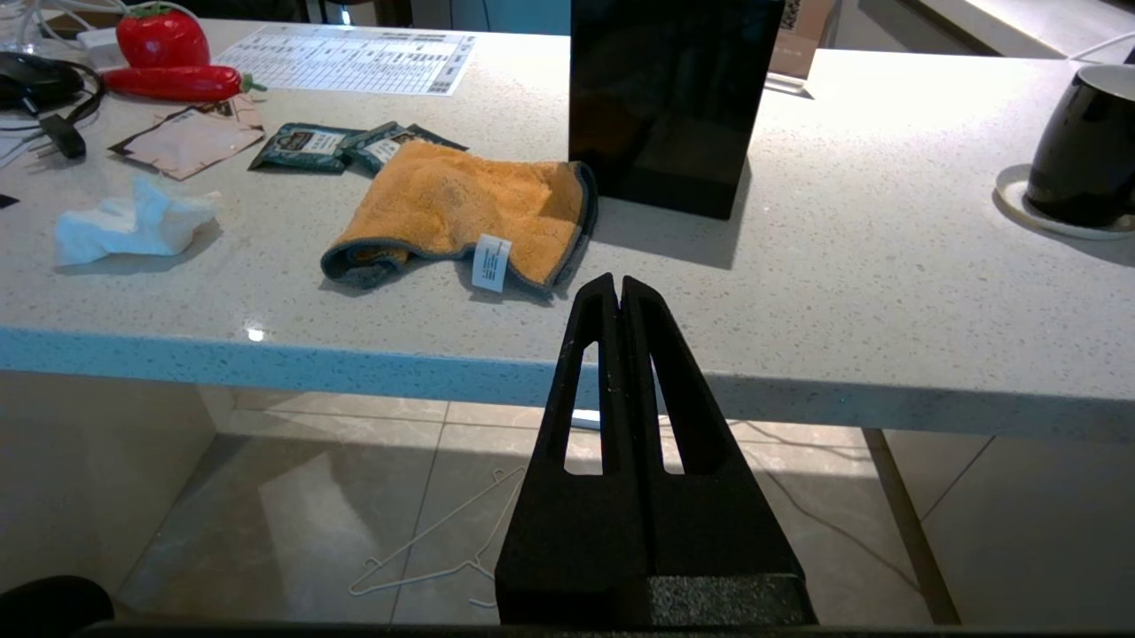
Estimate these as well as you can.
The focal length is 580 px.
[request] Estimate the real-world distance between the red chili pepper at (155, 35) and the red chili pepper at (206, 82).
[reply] Roughly 75 millimeters in a straight line.
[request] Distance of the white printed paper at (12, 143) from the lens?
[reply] 509 millimeters or so.
